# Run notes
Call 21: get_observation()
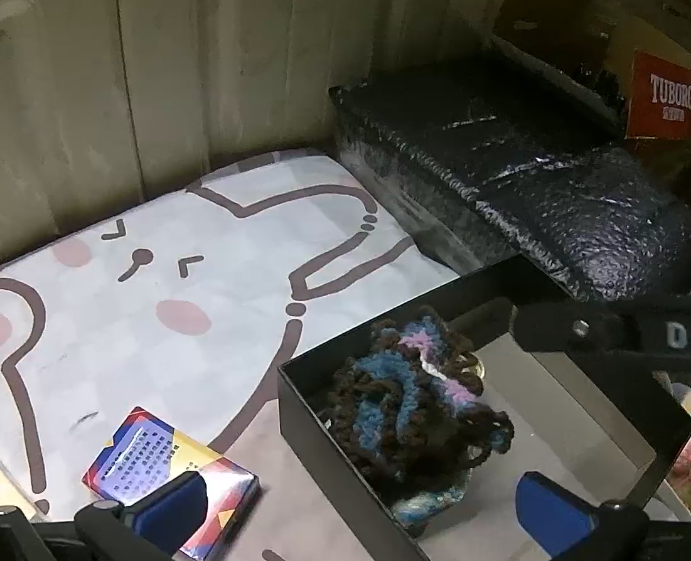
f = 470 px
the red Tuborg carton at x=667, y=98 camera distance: 46 cm
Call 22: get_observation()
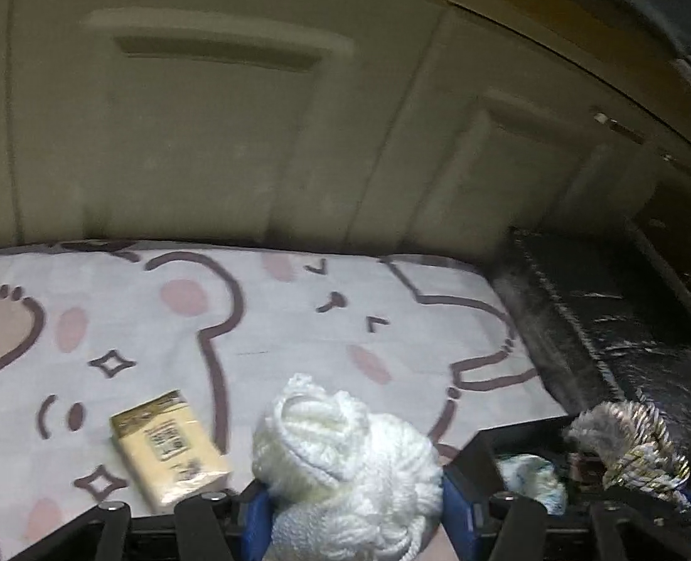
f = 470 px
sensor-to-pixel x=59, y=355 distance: 31 cm
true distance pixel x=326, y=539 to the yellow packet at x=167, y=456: 19 cm
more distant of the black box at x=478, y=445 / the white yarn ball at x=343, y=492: The black box
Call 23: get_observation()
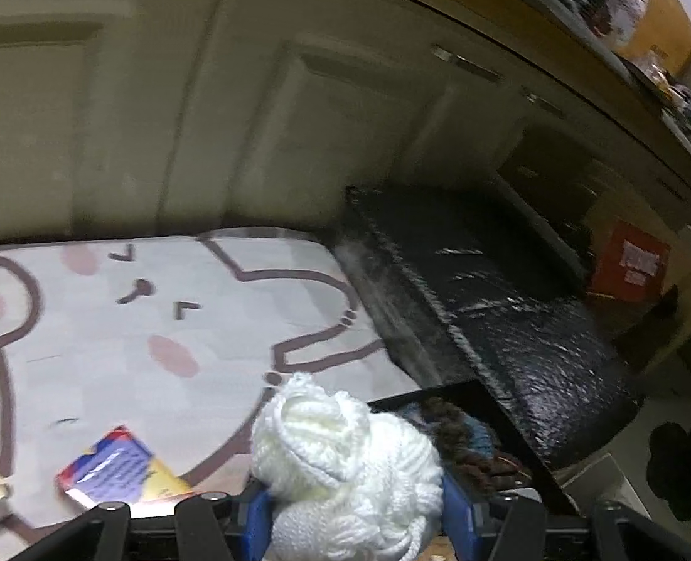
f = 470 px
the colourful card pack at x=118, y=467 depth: 24 cm
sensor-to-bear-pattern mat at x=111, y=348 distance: 33 cm
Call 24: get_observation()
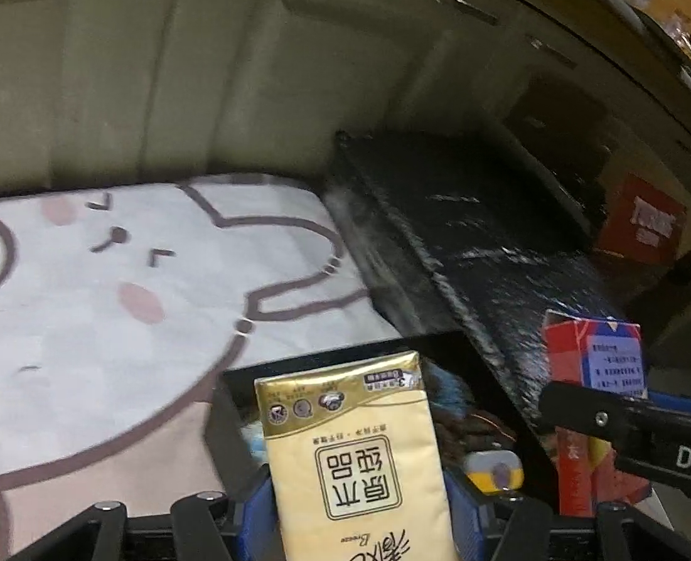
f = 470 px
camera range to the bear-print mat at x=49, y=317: 29 cm
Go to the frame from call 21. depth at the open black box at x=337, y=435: 21 cm
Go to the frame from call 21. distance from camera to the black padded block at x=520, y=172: 37 cm
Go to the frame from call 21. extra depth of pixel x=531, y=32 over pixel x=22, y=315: 23 cm
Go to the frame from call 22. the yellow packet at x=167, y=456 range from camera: 26 cm
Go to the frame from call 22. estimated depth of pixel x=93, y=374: 31 cm
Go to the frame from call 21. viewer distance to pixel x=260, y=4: 36 cm
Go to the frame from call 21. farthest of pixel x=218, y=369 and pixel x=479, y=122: Pixel x=479, y=122
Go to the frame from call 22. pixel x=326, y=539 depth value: 11 cm
